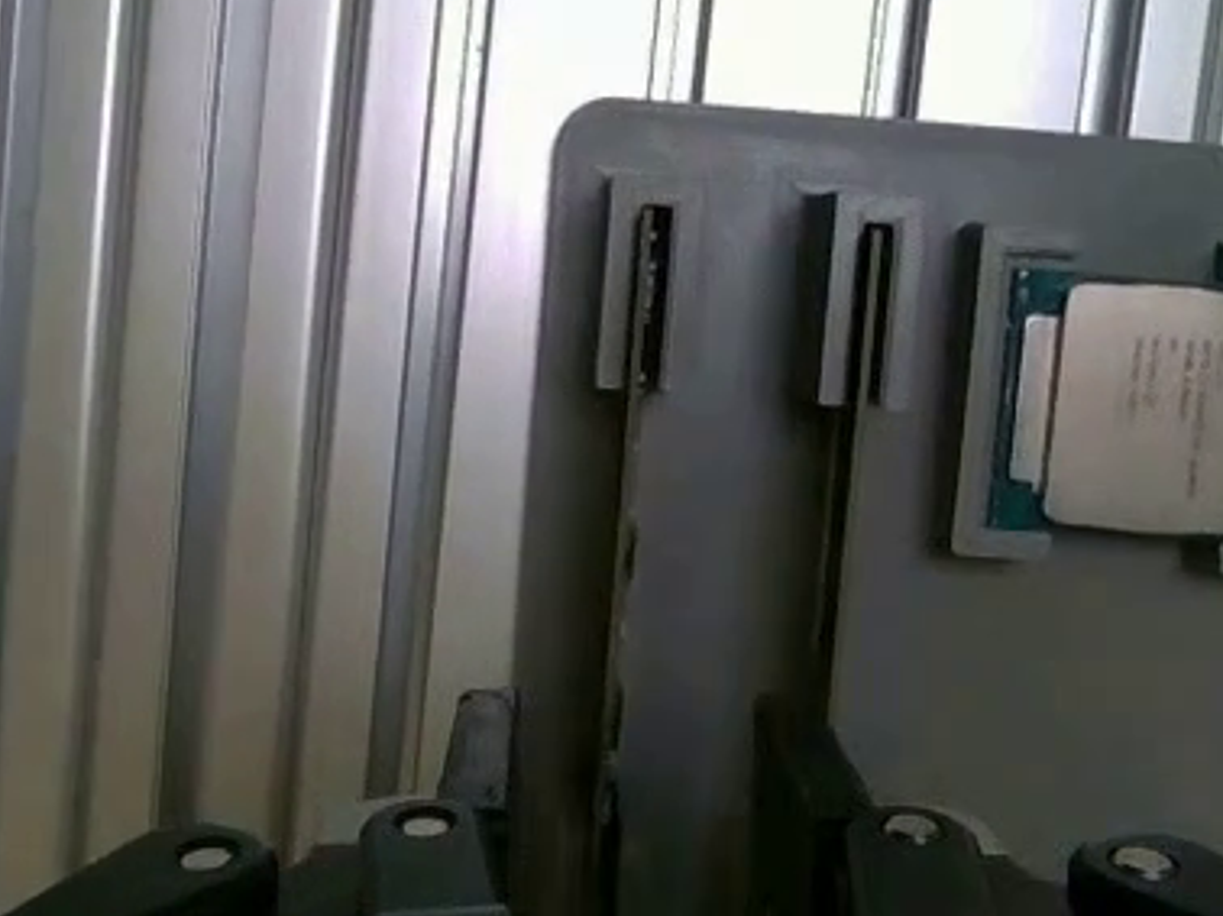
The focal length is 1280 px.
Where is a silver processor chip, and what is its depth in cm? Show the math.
Location: (1166, 367)
Opposite edges: (1149, 531), (1176, 289)
Size in pixels = √((1176 − 1149)² + (531 − 289)²) = 244 px
Physical size ≈ 4.2 cm
Depth = focal length × physical size / size in pixels = 1280 × 4.2 / 244 = 22.0 cm
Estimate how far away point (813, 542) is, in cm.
23.2
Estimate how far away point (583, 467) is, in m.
0.234
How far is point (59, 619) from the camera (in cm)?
24.0
